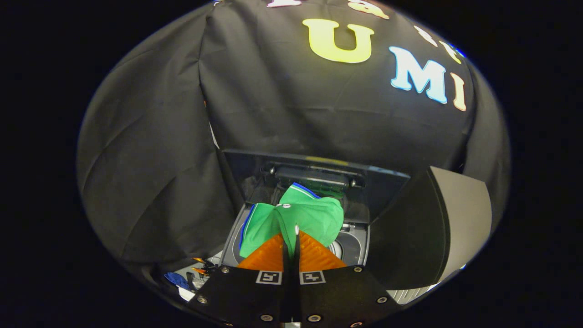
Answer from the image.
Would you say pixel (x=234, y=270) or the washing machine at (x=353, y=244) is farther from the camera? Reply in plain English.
As for pixel (x=234, y=270) and the washing machine at (x=353, y=244), the farther away is the washing machine at (x=353, y=244).
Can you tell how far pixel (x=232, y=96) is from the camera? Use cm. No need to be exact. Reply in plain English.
From where the picture was taken, pixel (x=232, y=96) is about 55 centimeters away.
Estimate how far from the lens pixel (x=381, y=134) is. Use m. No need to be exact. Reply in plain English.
The z-distance from the camera to pixel (x=381, y=134) is 0.69 meters.
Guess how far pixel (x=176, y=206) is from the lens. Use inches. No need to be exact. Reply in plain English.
The depth of pixel (x=176, y=206) is 21 inches.
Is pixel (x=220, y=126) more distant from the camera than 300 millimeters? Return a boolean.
true
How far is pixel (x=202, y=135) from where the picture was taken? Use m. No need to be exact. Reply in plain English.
The distance between the lens and pixel (x=202, y=135) is 0.57 meters.
